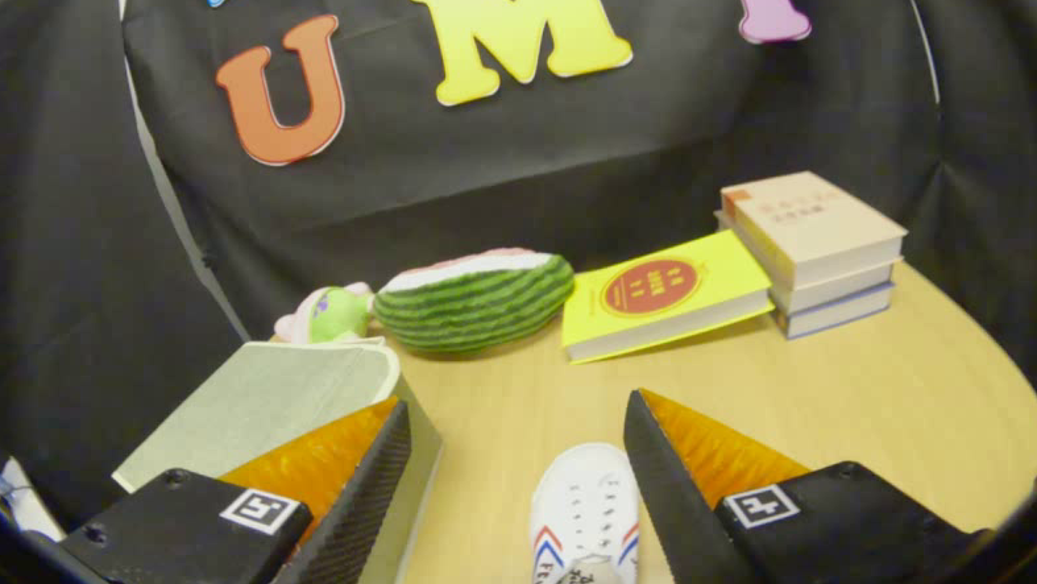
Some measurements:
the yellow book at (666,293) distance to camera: 55.3 cm.
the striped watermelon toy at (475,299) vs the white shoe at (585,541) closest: The white shoe.
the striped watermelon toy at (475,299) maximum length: 29.9 cm.
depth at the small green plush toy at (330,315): 64.1 cm.
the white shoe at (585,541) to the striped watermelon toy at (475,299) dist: 39.1 cm.
